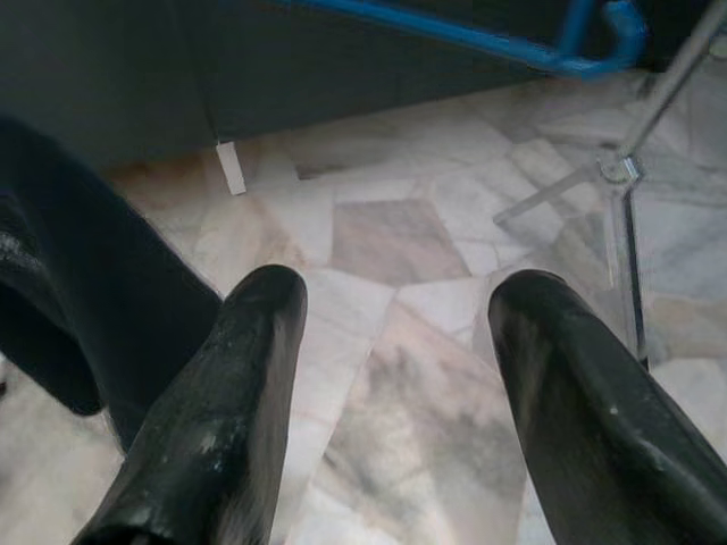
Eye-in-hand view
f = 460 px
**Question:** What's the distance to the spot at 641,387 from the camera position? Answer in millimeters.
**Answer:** 62 millimeters.

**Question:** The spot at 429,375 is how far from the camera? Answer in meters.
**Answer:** 0.800 meters.

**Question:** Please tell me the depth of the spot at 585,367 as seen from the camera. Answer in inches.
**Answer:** 2.6 inches.

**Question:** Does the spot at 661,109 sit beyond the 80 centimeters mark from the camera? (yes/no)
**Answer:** No.

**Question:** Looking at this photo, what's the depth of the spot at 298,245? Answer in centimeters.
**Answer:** 98.4 centimeters.

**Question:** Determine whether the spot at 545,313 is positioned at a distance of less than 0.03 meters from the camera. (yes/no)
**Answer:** No.

